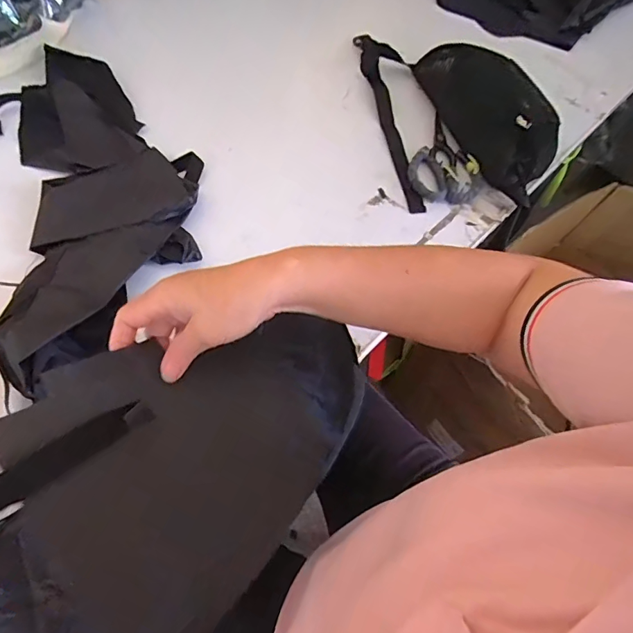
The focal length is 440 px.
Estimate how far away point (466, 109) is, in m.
0.645
